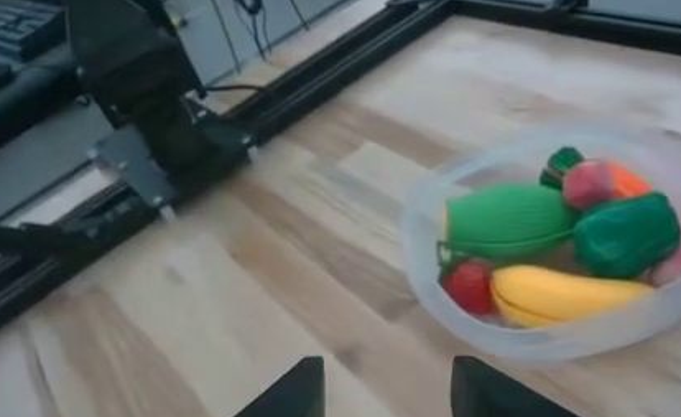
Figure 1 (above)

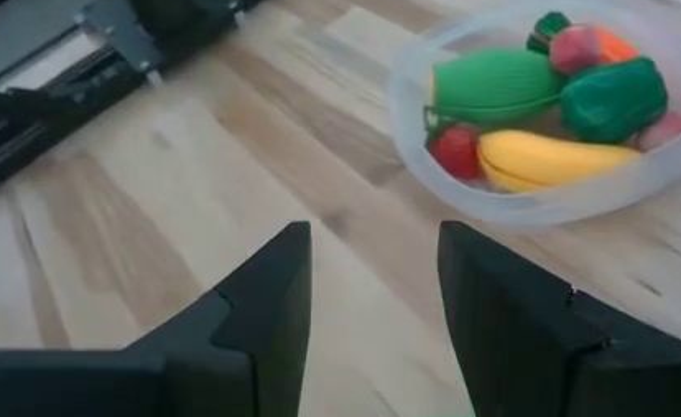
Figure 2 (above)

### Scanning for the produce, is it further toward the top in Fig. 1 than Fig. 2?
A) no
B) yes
A)

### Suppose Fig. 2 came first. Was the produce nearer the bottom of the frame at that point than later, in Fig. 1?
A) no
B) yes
A)

